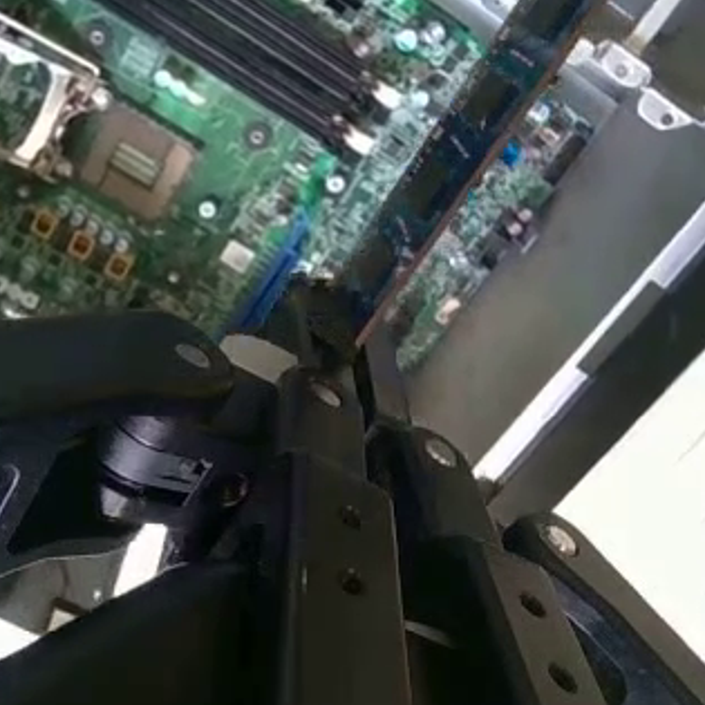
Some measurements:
1. Which side edge of the frame is the motherboard located at 175,124 farthest from: left or right?
a: right
b: left
a
2. If the gripper is at the image centre, which way, right or left, must it move in the image to get away from the motherboard located at 175,124?
a: left
b: right
b
